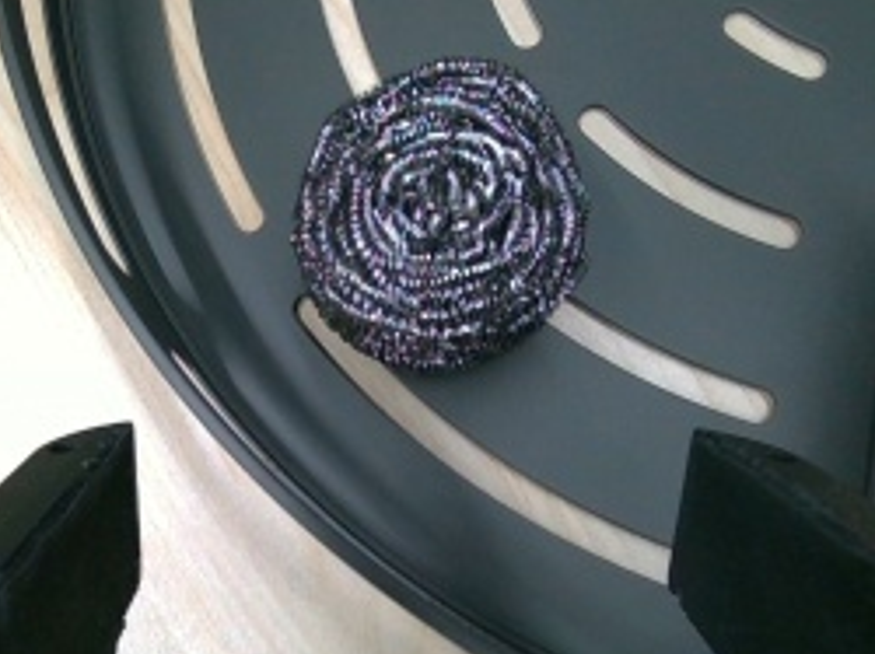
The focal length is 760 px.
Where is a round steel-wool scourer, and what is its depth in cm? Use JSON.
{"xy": [439, 239], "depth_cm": 14.1}
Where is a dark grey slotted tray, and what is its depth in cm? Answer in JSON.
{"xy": [813, 316], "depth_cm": 17.1}
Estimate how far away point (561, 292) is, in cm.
14.3
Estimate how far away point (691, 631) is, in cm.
16.7
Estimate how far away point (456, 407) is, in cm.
17.8
